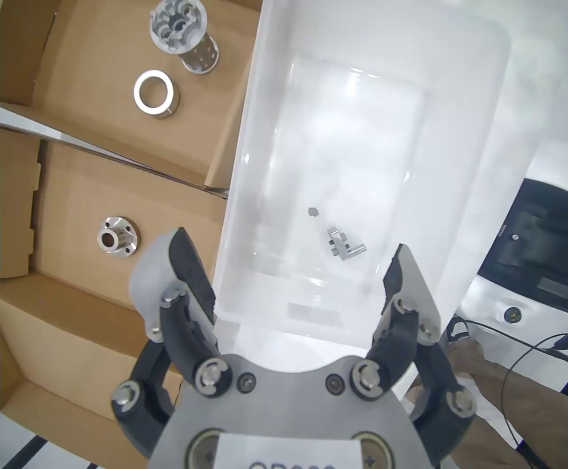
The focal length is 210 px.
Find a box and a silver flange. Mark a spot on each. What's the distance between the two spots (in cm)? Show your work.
Box: at (69, 75), depth: about 24.3 cm
Silver flange: at (117, 236), depth: about 26.3 cm
Offset across the image: about 21.7 cm
Depth offset = 26.3 - 24.3 = 2.0 cm
Distance = sqrt(offset across the image^2 + depth offset^2) = sqrt(21.7^2 + 2.0^2) = 21.8 cm
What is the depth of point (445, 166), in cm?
25.6
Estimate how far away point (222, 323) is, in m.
0.302
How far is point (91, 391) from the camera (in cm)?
29.0
